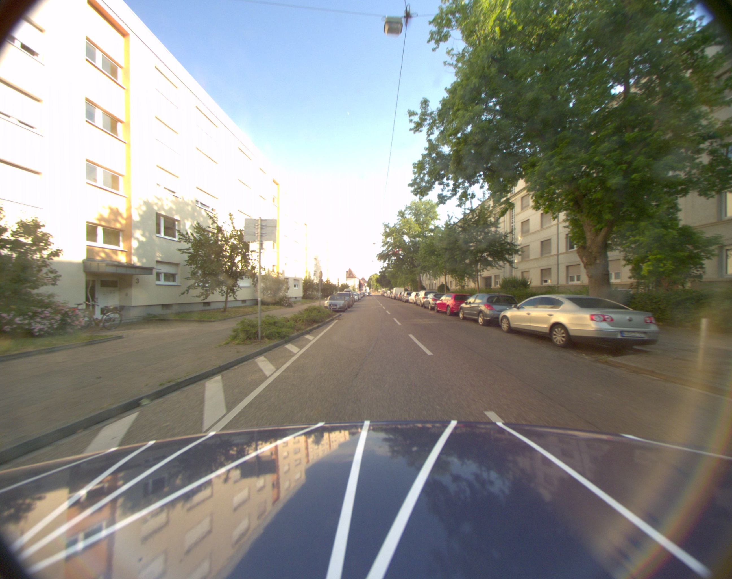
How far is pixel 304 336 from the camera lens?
32.6 feet

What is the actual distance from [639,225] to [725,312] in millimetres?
4172

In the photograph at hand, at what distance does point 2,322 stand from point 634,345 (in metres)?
16.0

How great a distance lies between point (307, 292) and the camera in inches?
1742

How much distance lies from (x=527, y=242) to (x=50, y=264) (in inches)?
1468

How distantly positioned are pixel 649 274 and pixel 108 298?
23951mm

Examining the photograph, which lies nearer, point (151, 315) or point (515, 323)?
point (515, 323)

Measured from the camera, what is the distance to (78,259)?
10.9 metres

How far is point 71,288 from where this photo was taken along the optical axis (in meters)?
10.7

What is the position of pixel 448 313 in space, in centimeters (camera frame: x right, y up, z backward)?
(519, -133, -1649)

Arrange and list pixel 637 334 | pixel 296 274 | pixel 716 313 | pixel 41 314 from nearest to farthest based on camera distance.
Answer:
pixel 637 334 → pixel 41 314 → pixel 716 313 → pixel 296 274

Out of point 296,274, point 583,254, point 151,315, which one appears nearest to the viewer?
point 583,254

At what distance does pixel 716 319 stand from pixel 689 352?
10.8 feet

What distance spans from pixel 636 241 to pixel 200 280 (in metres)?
20.1

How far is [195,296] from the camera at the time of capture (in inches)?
691

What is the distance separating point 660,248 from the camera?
990cm

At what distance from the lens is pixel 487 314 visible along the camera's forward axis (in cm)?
1114

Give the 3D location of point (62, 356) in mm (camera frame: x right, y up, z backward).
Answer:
(-7781, -1643, -6563)

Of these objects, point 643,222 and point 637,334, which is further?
point 643,222

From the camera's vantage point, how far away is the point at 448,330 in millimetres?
10973

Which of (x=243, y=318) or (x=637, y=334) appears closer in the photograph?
(x=637, y=334)

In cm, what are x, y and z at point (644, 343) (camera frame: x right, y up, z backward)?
(617, -115, -573)

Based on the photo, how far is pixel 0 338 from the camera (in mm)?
7354
